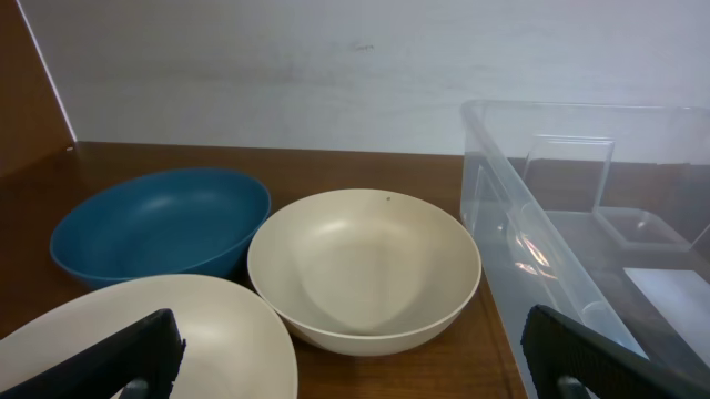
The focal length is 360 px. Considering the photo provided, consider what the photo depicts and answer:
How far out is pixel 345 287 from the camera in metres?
0.340

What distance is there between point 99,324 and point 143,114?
475 mm

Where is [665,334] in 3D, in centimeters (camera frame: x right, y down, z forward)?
(25.3, 11.0, 29.2)

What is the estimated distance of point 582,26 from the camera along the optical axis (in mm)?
508

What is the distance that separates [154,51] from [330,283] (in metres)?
0.486

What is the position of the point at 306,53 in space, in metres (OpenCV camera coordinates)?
(-0.077, -0.226, 0.553)

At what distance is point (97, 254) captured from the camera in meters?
0.360

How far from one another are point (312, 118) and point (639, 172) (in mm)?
452

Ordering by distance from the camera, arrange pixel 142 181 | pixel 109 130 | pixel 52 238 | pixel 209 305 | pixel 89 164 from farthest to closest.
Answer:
pixel 109 130 → pixel 89 164 → pixel 142 181 → pixel 52 238 → pixel 209 305

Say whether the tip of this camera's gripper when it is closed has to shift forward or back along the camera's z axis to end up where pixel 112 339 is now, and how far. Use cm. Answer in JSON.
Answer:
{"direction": "back", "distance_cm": 2.1}

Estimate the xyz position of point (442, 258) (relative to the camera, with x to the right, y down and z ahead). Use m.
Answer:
(0.081, 0.056, 0.343)

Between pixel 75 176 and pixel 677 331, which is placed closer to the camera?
pixel 677 331

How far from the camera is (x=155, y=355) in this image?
0.084m

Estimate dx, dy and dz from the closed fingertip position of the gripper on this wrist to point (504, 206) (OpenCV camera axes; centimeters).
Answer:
(9.2, -3.0, 12.7)

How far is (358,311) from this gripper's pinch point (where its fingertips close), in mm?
228

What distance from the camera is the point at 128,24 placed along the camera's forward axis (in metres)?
0.550

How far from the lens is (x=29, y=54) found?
1.854ft

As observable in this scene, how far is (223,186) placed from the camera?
44.5 cm

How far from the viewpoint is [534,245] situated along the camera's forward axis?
0.185 m

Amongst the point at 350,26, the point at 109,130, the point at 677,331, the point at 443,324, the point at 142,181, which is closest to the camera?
the point at 443,324

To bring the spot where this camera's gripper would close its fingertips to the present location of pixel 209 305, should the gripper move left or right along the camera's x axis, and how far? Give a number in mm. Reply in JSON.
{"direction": "left", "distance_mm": 111}

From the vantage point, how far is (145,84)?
59.5 cm

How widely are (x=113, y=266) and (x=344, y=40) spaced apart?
1.386 ft

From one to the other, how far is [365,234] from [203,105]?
0.391 metres

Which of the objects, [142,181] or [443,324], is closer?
[443,324]

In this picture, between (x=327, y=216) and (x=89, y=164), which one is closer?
(x=327, y=216)

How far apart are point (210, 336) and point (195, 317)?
0.72 inches
